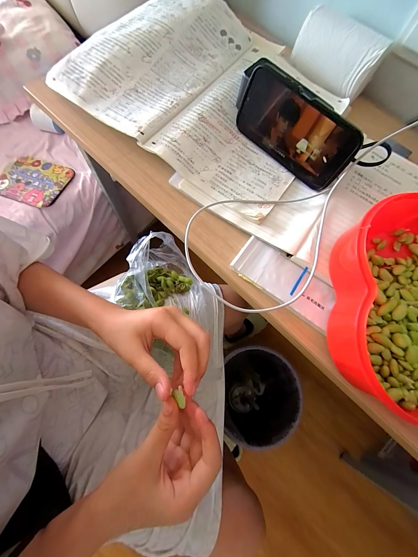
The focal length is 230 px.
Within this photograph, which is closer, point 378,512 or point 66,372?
point 66,372

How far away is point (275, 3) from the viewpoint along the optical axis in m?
0.444

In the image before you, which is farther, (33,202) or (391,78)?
(33,202)

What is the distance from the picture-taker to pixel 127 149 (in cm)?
33.3

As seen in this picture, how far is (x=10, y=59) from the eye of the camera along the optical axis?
2.024 feet

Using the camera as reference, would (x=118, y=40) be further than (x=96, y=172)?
No

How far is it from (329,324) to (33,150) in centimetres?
84.0

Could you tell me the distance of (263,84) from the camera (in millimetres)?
288

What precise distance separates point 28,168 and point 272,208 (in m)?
0.673

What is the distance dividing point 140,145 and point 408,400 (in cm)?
42.8

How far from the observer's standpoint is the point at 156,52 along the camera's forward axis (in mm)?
349

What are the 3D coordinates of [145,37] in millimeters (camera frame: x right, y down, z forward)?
(-97, -373, 347)

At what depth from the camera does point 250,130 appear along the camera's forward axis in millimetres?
329

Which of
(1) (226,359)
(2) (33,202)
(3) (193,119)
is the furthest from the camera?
(1) (226,359)

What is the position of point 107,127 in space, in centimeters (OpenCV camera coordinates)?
(-14.5, -21.9, 32.8)

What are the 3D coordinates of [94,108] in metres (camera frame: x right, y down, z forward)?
(-0.166, -0.248, 0.329)

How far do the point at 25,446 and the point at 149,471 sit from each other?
0.661ft

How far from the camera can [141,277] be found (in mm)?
429

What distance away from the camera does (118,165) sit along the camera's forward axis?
0.327 m

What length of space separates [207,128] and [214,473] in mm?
404

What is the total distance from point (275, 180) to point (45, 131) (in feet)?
2.372

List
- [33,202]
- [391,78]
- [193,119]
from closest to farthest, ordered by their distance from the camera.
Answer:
[193,119]
[391,78]
[33,202]

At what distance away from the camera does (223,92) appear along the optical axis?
349mm
